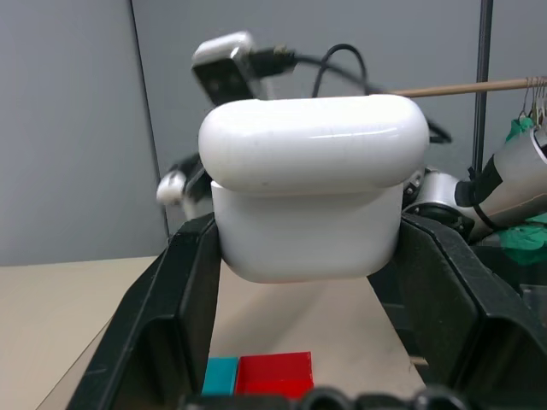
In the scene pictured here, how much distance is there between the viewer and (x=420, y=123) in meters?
0.074

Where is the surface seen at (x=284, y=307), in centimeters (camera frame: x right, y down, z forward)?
(1.4, 13.8, 45.7)

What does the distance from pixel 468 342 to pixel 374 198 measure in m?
0.036

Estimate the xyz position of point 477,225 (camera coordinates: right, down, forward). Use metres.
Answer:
(0.198, 0.019, 0.325)

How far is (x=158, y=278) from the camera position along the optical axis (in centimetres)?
6.6

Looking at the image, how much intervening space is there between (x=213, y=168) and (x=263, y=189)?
0.040 feet

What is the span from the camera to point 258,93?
0.235m

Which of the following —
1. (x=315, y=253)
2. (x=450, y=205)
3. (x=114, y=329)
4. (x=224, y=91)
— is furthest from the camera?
(x=450, y=205)

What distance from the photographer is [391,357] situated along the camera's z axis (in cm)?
34.4

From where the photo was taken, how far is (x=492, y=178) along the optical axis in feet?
1.008

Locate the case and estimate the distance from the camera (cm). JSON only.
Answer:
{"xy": [311, 187], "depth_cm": 7.6}

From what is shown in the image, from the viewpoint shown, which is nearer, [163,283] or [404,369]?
[163,283]

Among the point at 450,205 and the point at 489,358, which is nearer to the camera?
the point at 489,358

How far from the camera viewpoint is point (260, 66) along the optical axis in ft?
0.739

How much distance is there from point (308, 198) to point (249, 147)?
0.070 ft

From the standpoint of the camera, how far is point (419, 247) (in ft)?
0.266

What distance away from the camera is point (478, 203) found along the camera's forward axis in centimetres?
31.9
